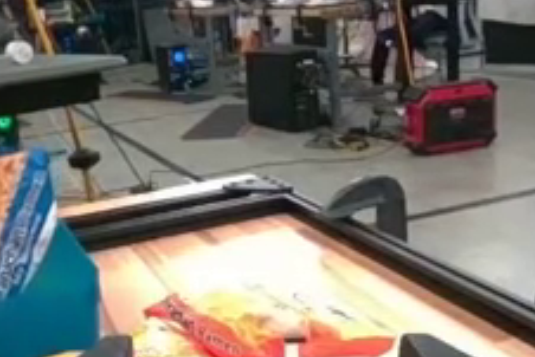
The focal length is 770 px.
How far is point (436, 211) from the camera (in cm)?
321.2
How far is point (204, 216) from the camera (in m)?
0.81
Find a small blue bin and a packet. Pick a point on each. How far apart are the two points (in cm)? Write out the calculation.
Small blue bin: pixel (10, 332), depth ≈ 50.7 cm
Packet: pixel (280, 334), depth ≈ 47.7 cm
Offset across the image ≈ 17.6 cm
Depth offset = 50.7 - 47.7 = 3.0 cm
Total distance = √(offset across the image² + depth offset²) = √(17.6² + 3.0²) = 17.9 cm
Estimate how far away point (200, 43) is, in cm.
547.2
